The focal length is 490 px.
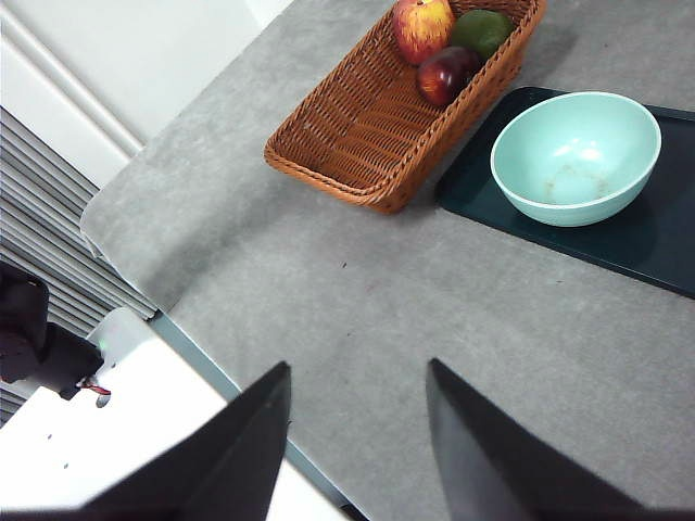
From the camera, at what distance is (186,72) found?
4.596ft

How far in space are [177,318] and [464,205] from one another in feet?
1.078

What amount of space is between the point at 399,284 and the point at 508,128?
0.535ft

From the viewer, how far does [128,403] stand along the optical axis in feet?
1.637

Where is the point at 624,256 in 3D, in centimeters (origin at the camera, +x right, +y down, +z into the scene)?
(20.1, -0.2, 36.9)

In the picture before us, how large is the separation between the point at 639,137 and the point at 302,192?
0.339 metres

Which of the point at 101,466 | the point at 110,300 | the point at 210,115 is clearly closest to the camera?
the point at 101,466

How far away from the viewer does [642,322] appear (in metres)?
0.343

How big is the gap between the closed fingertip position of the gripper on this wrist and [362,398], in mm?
286

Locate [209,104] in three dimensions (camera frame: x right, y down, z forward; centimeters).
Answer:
(-23.3, -24.5, 77.8)

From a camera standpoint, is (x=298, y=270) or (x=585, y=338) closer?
(x=585, y=338)

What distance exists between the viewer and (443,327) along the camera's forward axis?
15.86 inches

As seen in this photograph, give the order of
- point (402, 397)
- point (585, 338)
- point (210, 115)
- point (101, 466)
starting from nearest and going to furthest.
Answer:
point (585, 338), point (402, 397), point (101, 466), point (210, 115)

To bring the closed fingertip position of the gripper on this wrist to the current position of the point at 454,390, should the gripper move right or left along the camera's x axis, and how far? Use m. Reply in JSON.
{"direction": "right", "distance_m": 0.020}

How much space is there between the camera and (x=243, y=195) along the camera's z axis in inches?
24.09

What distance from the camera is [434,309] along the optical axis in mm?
414

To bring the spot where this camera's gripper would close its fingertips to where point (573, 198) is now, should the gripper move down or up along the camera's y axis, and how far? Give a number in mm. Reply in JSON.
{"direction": "up", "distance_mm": 81}

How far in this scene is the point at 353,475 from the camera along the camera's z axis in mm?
366

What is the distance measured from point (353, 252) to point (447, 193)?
0.108 meters

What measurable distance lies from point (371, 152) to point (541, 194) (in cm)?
19.5

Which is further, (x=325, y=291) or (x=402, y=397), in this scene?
(x=325, y=291)

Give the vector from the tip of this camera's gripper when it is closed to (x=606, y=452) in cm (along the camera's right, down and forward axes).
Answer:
(15.7, 9.2, 18.7)

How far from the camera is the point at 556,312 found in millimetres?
372

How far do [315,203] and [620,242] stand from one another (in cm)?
30.7

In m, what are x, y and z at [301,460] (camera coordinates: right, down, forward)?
(-0.044, 0.162, 0.393)

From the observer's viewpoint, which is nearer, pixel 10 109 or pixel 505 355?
pixel 505 355

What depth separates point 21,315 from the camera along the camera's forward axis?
443 millimetres
